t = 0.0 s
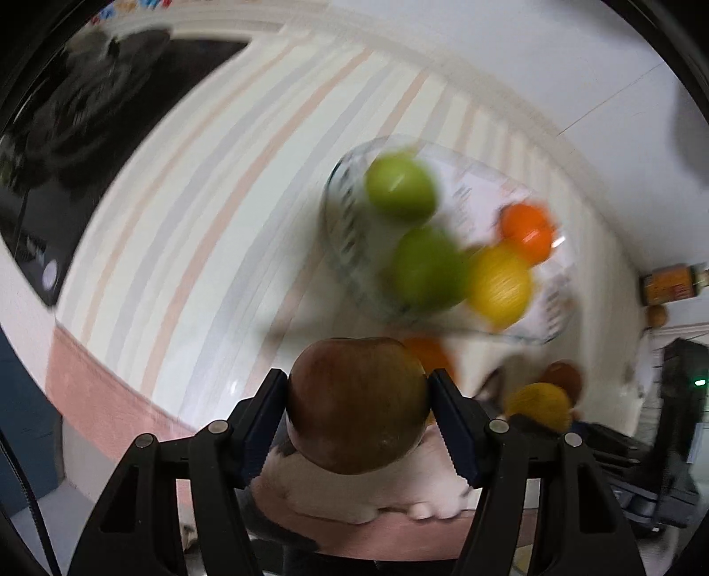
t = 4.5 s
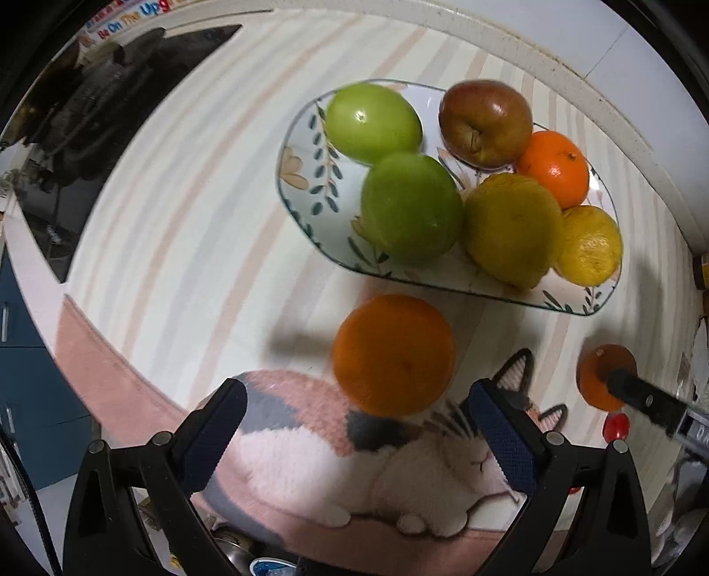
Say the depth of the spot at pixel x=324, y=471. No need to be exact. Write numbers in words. sixteen centimetres
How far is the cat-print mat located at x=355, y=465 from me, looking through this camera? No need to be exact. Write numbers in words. sixteen centimetres
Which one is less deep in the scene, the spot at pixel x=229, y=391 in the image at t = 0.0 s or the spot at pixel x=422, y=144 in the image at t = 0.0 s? the spot at pixel x=229, y=391 in the image at t = 0.0 s
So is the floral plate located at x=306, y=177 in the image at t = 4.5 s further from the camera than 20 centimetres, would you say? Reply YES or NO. NO
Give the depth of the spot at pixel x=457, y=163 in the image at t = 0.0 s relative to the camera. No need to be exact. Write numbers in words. twenty-two centimetres
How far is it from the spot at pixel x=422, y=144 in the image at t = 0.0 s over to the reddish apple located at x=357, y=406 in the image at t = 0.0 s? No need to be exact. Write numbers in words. twenty-six centimetres
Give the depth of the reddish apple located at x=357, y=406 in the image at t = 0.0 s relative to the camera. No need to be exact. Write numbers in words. eight centimetres
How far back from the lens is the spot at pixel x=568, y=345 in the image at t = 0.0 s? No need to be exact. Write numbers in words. twenty-six centimetres
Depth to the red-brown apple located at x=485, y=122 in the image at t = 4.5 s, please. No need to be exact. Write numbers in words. twelve centimetres
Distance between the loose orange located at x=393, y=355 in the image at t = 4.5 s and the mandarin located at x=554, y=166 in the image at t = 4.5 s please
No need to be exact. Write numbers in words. sixteen centimetres
